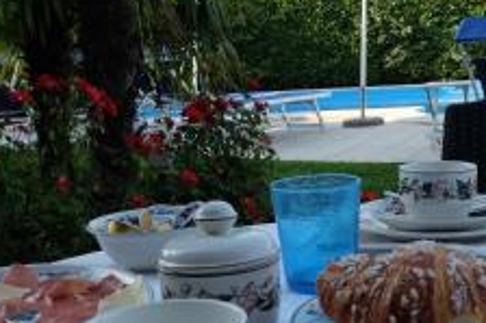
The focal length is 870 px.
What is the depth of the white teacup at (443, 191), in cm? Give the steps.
Edge pixels: (399, 191), (477, 191)
Real span ≈ 12.5 cm
Span in pixels = 477 - 399 = 78 px
Distance from the camera = focal length · real span / span in pixels = 870 · 12.5 / 78 = 139.4 cm
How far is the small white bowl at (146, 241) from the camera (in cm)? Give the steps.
Edge pixels: (86, 226), (198, 206)
Real span ≈ 16.7 cm
Span in pixels = √((198 - 86)² + (226 - 206)²) = 114 px
Distance from the camera = focal length · real span / span in pixels = 870 · 16.7 / 114 = 127.4 cm
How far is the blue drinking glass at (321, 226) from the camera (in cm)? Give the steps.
Edge pixels: (312, 174), (312, 294)
Real span ≈ 16.5 cm
Span in pixels = 294 - 174 = 120 px
Distance from the camera = focal length · real span / span in pixels = 870 · 16.5 / 120 = 119.6 cm
